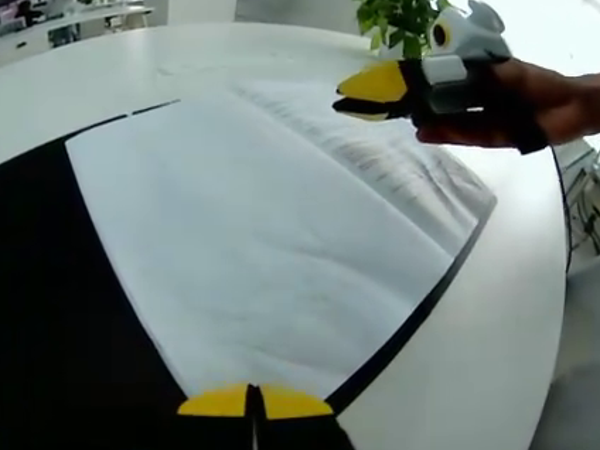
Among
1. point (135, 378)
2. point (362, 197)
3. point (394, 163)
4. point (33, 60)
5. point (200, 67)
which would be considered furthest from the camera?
point (33, 60)

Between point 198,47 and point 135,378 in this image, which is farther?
point 198,47

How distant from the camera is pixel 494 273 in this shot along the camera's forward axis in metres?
0.217

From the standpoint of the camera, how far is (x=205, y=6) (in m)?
2.151

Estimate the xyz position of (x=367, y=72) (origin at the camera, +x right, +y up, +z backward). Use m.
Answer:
(0.050, 0.107, -0.188)

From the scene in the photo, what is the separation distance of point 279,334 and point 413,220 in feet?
0.460

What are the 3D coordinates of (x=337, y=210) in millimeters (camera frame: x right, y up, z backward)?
(26, 10, -206)

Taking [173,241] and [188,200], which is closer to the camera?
[173,241]

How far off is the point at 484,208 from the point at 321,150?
0.175 metres

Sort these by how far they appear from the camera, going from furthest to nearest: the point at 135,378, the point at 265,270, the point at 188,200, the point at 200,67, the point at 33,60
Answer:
1. the point at 33,60
2. the point at 200,67
3. the point at 188,200
4. the point at 265,270
5. the point at 135,378

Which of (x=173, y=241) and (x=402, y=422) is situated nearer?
(x=402, y=422)

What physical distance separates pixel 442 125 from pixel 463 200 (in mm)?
88

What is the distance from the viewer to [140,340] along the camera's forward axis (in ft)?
0.384

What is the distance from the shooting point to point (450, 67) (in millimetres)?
171

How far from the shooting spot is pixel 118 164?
20.0 cm

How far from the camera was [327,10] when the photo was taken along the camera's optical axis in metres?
2.331

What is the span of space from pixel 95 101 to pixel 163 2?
262.2cm

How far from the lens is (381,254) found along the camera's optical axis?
186 mm

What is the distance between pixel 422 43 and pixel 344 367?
870 millimetres

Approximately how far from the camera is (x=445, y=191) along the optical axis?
264mm

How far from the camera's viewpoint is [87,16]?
1.410 meters

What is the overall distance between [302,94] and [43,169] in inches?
12.03

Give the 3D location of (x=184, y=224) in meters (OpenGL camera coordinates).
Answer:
(-0.069, 0.001, -0.171)
